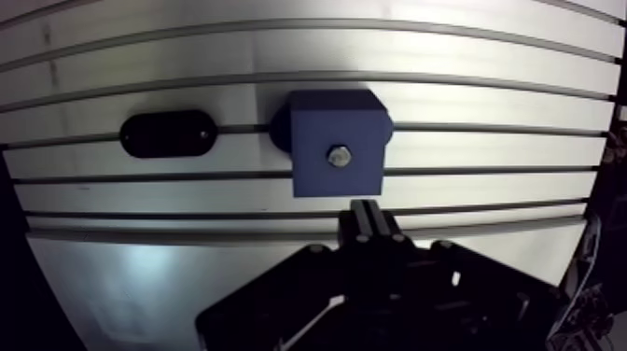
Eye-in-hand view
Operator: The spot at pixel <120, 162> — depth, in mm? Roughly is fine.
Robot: approximately 358 mm
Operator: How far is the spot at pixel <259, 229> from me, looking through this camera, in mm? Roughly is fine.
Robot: approximately 399 mm
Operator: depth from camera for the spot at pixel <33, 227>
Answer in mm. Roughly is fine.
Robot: approximately 400 mm
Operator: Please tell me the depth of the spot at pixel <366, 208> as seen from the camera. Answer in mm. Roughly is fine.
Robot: approximately 164 mm
